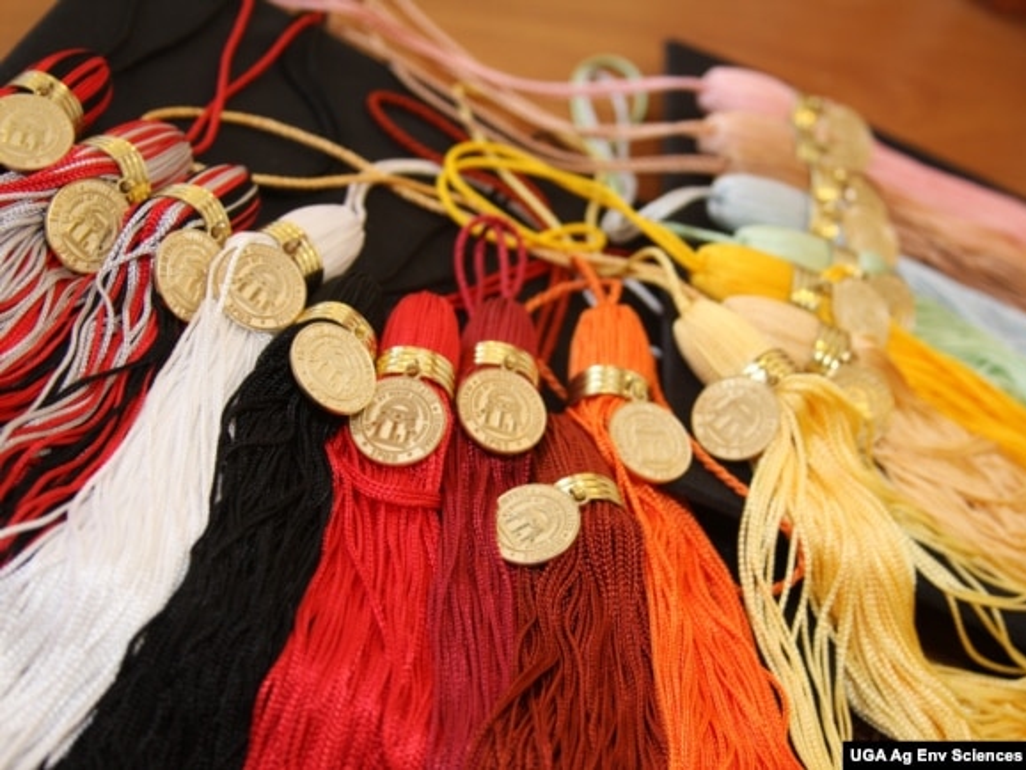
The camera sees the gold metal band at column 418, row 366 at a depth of 13.2 in.
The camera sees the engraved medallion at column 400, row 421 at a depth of 12.9 in.
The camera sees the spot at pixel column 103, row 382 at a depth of 12.4 in.
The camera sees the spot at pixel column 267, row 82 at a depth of 15.7 in.
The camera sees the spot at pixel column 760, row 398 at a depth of 14.1 in.
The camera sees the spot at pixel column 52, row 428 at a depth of 12.0 in.
